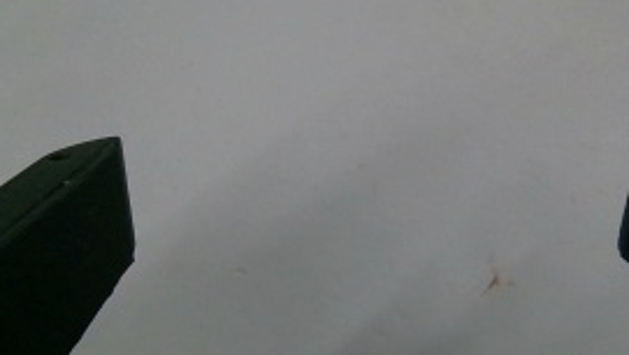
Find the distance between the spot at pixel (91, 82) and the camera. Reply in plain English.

The distance between the lens and the spot at pixel (91, 82) is 20.5 centimetres.

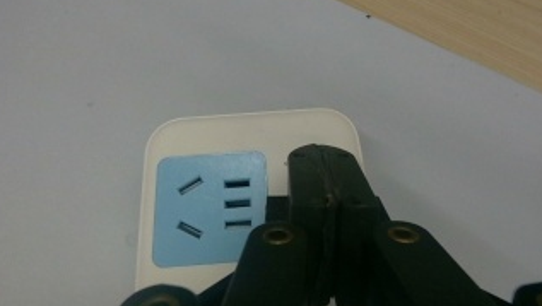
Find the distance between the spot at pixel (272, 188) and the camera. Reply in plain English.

The distance between the lens and the spot at pixel (272, 188) is 11.3 centimetres.

